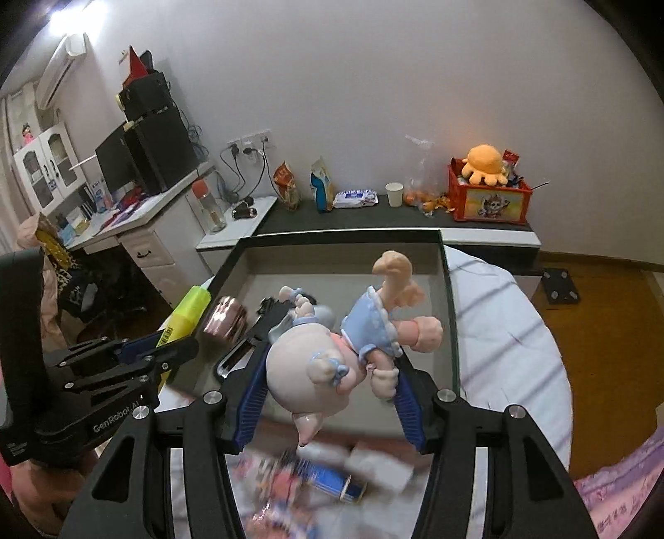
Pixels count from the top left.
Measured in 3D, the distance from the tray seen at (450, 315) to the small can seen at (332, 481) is 178 millimetres.
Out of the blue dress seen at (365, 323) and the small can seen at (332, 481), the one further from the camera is the small can.
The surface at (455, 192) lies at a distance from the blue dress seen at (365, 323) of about 960 millimetres.
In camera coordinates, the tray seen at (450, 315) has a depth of 212 millimetres.
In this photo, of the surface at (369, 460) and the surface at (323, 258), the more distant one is the surface at (323, 258).
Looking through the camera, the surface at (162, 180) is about 896 millimetres away.
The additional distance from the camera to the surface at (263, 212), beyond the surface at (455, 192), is 293 millimetres.
